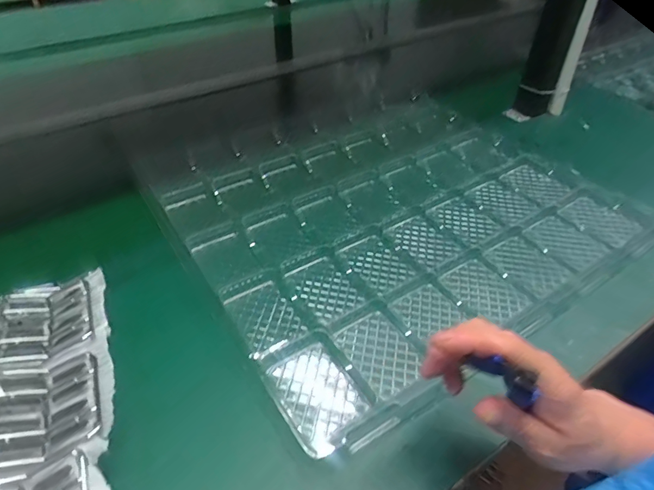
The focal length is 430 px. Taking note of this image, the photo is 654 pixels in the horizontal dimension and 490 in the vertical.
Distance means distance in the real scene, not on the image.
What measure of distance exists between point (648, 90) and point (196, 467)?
769 millimetres

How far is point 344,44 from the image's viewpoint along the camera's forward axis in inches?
53.82

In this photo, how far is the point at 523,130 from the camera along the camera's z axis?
62.6 centimetres

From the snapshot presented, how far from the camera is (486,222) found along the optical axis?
0.539 meters

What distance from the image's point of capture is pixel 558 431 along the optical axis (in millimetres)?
261

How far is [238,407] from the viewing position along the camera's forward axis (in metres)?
0.383

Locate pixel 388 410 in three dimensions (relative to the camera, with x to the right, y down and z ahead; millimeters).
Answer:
(51, 137, 357)

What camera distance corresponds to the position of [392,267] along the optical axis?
1.624ft

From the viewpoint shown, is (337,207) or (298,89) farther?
(298,89)

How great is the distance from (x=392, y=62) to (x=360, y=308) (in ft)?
4.427

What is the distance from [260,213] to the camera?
0.557 m

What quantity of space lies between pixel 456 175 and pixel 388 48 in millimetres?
1120

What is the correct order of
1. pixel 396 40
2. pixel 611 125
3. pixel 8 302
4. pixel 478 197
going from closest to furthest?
pixel 8 302 < pixel 478 197 < pixel 611 125 < pixel 396 40

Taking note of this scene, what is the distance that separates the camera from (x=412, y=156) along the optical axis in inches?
24.90

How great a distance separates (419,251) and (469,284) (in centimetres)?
7.1

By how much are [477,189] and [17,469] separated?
1.795 feet

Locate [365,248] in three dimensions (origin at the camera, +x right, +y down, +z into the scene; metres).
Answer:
(0.045, 0.004, 0.515)

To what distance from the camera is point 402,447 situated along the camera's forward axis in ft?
1.176

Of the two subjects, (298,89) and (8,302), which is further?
(298,89)

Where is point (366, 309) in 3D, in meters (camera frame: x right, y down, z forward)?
(0.041, 0.068, 0.455)

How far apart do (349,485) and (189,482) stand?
0.126 meters

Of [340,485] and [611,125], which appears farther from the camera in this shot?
[611,125]

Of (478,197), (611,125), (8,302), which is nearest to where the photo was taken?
(8,302)
